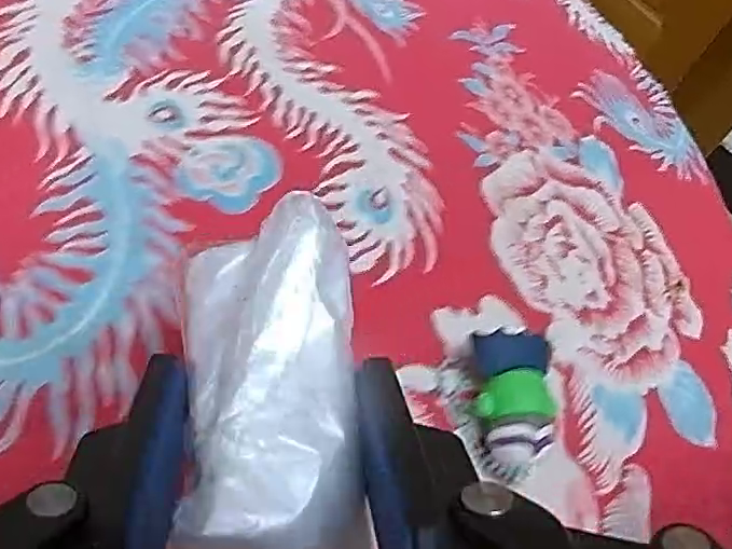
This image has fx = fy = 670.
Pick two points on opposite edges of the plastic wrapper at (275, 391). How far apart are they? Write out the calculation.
True size ≈ 2.8 cm
Opposite edges: (192, 398), (352, 385)
Size in pixels = sqrt((352 - 192)^2 + (398 - 385)^2) = 161 px
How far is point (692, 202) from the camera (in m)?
0.31
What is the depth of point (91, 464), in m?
0.09
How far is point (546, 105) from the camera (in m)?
0.32
